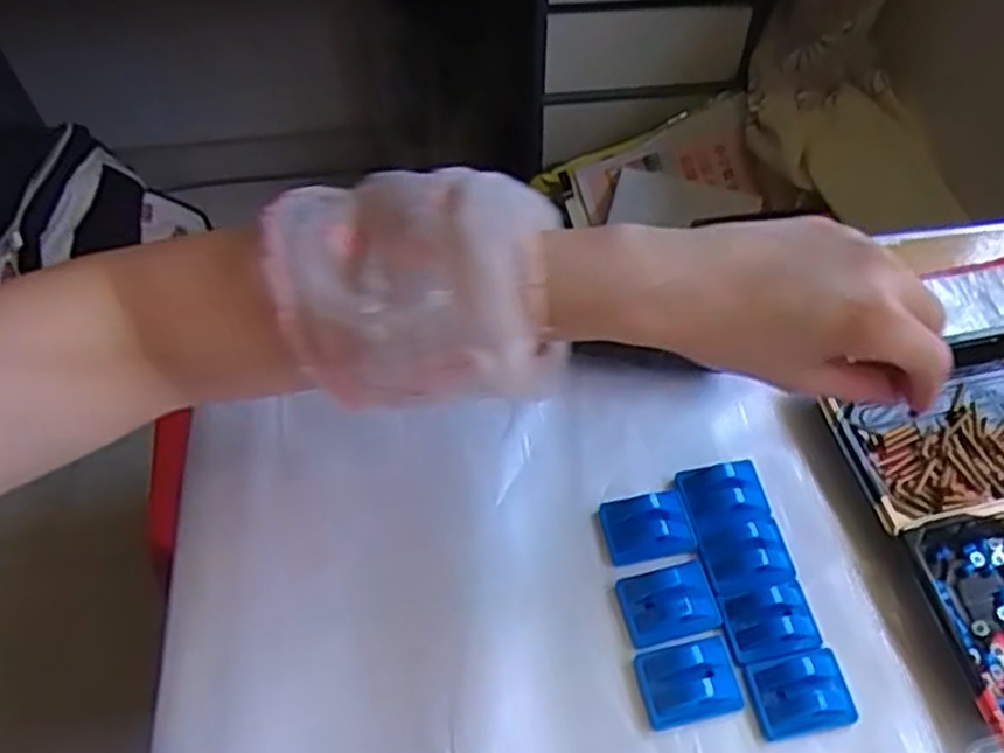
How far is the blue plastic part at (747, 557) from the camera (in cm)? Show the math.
Edge pixels: (706, 570), (785, 544)
Real span ≈ 4.1 cm
Span in the image = √((785 − 706)² + (570 − 544)²) = 83 px
Focal length ≈ 850 px
Distance = focal length × real span / span in the image = 850 × 4.1 / 83 = 42.0 cm
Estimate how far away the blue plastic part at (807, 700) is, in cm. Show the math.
Edge pixels: (753, 709), (846, 685)
Real span ≈ 4.4 cm
Span in the image = √((846 − 753)² + (709 − 685)²) = 96 px
Distance = focal length × real span / span in the image = 850 × 4.4 / 96 = 39.0 cm
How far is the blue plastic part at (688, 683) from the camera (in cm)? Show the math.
Edge pixels: (639, 695), (734, 671)
Real span ≈ 4.4 cm
Span in the image = √((734 − 639)² + (695 − 671)²) = 98 px
Distance = focal length × real span / span in the image = 850 × 4.4 / 98 = 38.2 cm
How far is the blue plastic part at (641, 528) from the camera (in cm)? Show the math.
Edge pixels: (603, 536), (689, 519)
Real span ≈ 4.5 cm
Span in the image = √((689 − 603)² + (536 − 519)²) = 88 px
Distance = focal length × real span / span in the image = 850 × 4.5 / 88 = 43.5 cm
